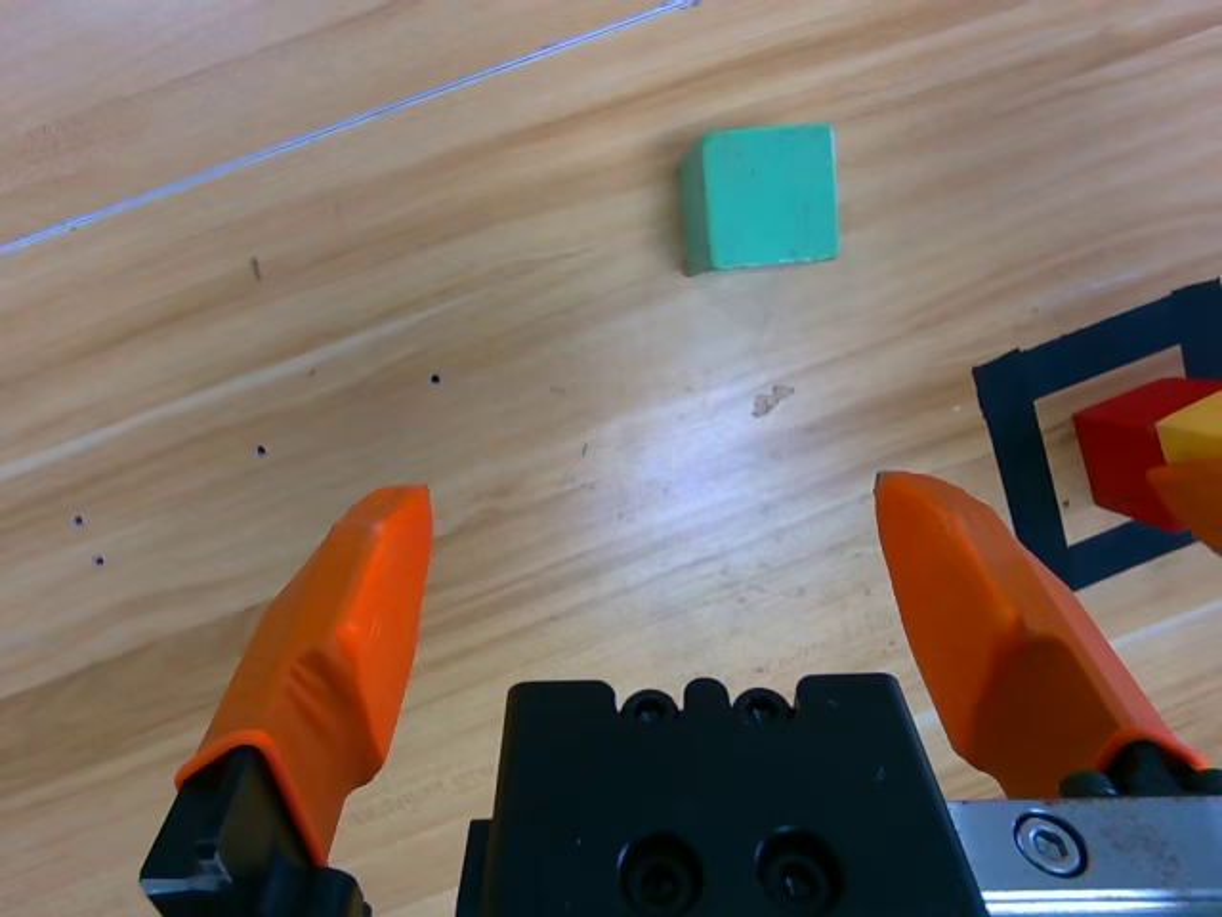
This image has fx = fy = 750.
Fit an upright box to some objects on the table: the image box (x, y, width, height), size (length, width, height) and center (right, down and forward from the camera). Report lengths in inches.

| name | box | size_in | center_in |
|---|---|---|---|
| green cube | [680, 124, 158, 151] | [1.7, 1.6, 1.6] | [1.8, -3.2, 9.7] |

